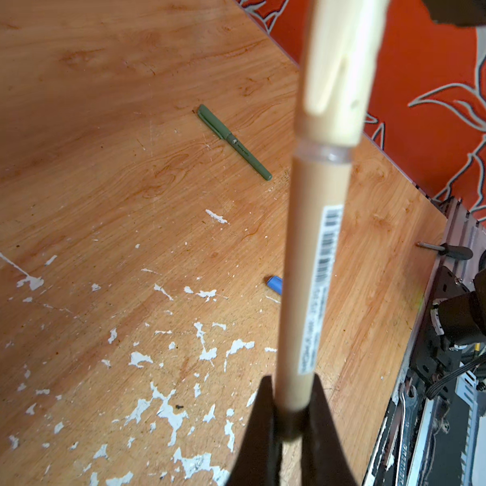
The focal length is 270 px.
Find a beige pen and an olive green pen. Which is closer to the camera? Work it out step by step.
Beige pen: at (344, 37), depth ≈ 4.3 cm
Olive green pen: at (225, 134), depth ≈ 38.5 cm
Depths: 4.3 < 38.5
Answer: beige pen
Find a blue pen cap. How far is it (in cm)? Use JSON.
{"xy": [273, 279], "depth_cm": 31.9}
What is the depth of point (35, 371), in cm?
20.8
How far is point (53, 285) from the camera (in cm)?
23.6
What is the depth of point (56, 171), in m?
0.276
